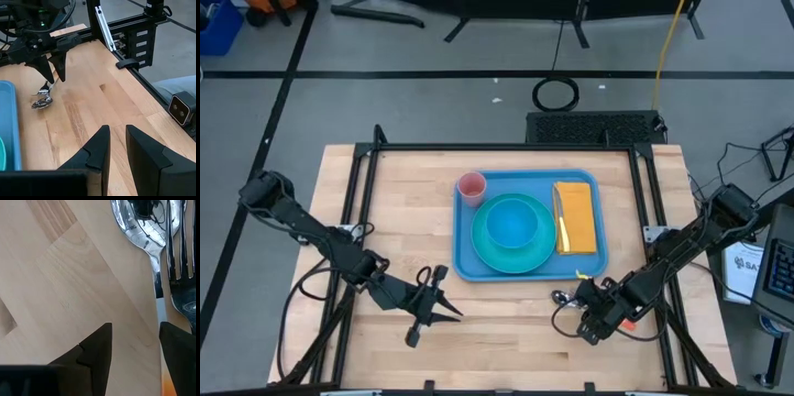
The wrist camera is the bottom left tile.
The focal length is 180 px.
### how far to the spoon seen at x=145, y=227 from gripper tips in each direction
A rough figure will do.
right: 4 mm, up: 59 mm, forward: 14 mm

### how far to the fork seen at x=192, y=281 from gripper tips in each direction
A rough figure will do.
right: 31 mm, up: 29 mm, forward: 2 mm

